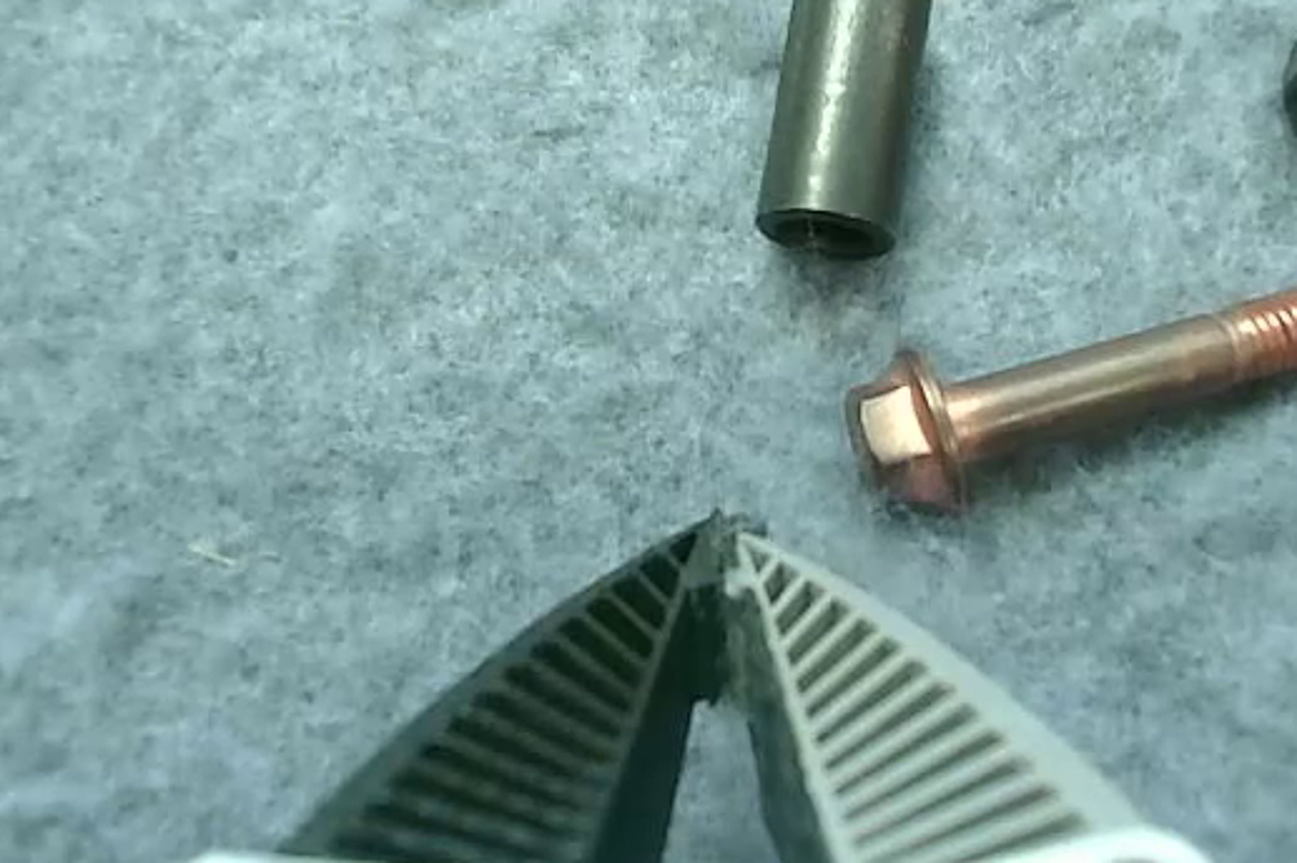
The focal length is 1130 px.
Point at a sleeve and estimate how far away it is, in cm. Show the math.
Pixel: (841, 104)
Opposite edges: (778, 92), (912, 115)
Size in pixels = √((912 - 778)² + (115 - 92)²) = 136 px
Actual size ≈ 1.7 cm
Depth = focal length × actual size / size in pixels = 1130 × 1.7 / 136 = 14.1 cm
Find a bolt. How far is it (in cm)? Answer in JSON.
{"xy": [1142, 375], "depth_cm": 13.3}
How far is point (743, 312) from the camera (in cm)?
14.7
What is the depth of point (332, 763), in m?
0.14
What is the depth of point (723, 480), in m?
0.14
